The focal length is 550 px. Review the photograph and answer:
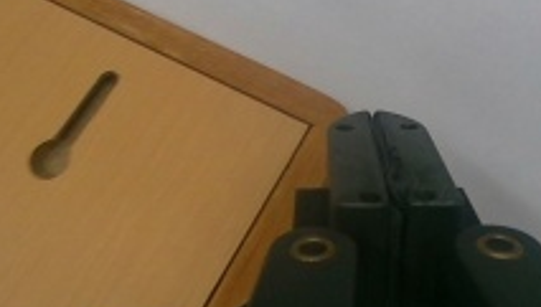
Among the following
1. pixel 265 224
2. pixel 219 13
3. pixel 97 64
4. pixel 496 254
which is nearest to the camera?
pixel 496 254

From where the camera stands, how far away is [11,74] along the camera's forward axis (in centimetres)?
14.7

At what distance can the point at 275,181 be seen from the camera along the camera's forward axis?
126 millimetres

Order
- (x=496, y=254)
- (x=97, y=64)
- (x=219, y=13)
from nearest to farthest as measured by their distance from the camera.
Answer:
(x=496, y=254), (x=97, y=64), (x=219, y=13)

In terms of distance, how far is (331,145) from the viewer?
93 millimetres

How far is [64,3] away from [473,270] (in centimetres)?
13.1

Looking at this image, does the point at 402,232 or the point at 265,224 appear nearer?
the point at 402,232

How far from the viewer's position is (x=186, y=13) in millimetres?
170

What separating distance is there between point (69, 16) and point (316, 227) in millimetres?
107

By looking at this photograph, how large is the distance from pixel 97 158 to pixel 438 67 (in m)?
0.093

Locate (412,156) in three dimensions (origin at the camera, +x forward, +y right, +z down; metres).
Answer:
(0.087, 0.023, 0.000)

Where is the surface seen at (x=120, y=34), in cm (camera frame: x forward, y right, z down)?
(14.6, -3.9, -3.1)

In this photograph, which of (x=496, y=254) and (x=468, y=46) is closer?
(x=496, y=254)

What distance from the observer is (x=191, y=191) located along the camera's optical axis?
128mm

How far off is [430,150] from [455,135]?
61 mm

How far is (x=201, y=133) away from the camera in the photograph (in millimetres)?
133

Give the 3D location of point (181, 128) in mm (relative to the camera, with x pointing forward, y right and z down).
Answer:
(134, -21, -6)

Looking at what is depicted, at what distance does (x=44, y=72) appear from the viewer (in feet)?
0.477

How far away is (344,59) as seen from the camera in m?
0.157

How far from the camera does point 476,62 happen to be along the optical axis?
0.150 m

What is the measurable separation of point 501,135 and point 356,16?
2.14 inches

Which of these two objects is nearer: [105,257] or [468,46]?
[105,257]
